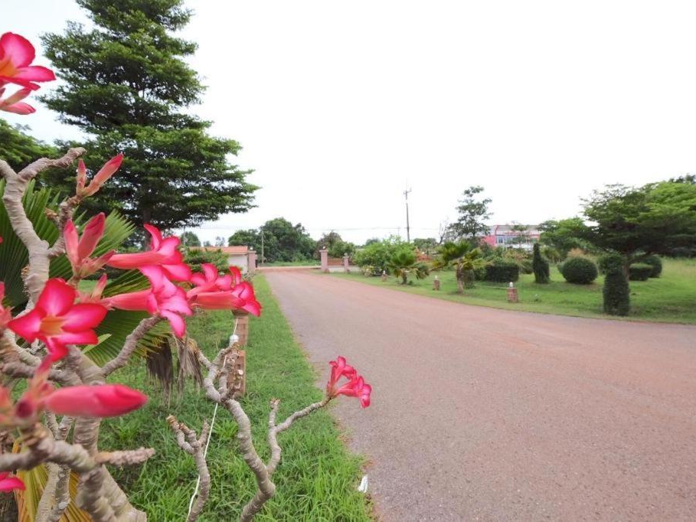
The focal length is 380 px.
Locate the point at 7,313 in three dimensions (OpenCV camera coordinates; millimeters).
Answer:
(-425, 66, 487)

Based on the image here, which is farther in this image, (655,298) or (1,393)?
(655,298)

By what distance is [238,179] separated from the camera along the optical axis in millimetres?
8510

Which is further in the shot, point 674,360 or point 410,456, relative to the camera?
point 674,360

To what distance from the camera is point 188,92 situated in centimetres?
827

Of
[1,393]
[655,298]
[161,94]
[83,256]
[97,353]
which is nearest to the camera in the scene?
[1,393]

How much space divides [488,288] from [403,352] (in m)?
11.5

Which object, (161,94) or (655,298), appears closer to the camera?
(161,94)

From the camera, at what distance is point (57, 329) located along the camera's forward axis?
0.49 meters

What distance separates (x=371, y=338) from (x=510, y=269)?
505 inches

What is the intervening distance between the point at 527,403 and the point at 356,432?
5.98 ft

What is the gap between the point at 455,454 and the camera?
2.90m

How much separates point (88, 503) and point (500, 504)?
243 centimetres

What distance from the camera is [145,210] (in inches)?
309

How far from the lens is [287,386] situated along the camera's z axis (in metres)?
4.32

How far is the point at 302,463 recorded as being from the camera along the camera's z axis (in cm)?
269

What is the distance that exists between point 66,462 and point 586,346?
23.4ft

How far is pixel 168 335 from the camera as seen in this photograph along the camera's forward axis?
2.47 metres

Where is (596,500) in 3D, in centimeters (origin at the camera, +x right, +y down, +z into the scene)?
(154, 149, 231)

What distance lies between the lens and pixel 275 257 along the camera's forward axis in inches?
1975

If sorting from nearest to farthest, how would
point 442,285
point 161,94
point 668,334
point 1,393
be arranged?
point 1,393, point 668,334, point 161,94, point 442,285

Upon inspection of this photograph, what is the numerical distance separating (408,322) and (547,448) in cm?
565

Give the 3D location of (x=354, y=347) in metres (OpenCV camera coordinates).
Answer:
(0.11, 1.46, 6.38)
